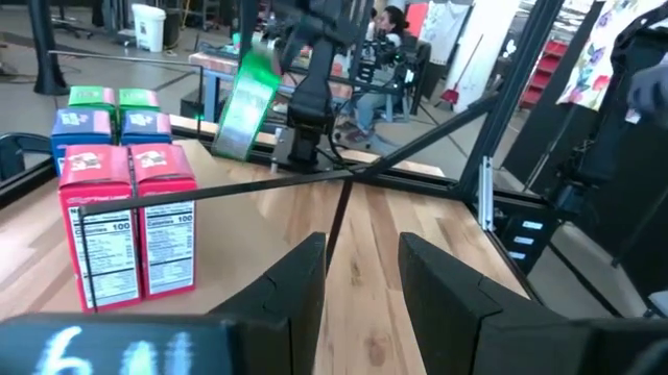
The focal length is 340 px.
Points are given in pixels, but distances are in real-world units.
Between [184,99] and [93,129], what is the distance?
2081 millimetres

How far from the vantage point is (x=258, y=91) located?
1.156ft

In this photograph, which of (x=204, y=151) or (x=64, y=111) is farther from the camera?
(x=204, y=151)

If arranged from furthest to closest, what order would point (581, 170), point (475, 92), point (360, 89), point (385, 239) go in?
point (475, 92), point (360, 89), point (581, 170), point (385, 239)

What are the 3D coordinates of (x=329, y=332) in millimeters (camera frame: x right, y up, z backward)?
(-8, -155, -368)

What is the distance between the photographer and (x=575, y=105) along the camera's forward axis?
2.898 meters

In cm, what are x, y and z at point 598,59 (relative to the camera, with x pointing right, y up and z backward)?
(216.2, 107.8, -275.6)

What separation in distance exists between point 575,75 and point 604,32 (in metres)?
0.363

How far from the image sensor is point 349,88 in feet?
5.537

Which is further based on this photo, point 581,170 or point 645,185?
point 645,185

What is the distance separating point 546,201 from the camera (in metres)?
0.786

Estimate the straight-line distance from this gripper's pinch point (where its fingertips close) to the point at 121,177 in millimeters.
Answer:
212

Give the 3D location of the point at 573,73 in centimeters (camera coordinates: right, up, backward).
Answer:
(214.3, 105.9, -302.1)

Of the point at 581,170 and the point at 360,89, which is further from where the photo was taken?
the point at 360,89

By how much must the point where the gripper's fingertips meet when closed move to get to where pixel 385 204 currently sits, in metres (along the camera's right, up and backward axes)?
(0.086, -0.009, -0.548)

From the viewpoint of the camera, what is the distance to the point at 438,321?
0.251 ft

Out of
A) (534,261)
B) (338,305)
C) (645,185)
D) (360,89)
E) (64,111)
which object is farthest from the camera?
(645,185)

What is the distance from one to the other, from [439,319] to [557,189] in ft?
2.779

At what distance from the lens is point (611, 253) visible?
2362 mm

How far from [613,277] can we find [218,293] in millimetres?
2804

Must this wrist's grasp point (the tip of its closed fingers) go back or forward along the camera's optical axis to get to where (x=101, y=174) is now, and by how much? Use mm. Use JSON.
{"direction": "forward", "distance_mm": 128}

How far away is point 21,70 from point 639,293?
5.561 m

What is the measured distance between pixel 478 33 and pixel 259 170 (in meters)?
5.338

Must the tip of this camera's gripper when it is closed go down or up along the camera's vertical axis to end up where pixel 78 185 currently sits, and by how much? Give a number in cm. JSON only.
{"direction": "up", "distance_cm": 2.2}

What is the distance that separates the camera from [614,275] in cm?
226.7

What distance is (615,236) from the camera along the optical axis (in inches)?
93.01

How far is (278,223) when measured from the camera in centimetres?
52.7
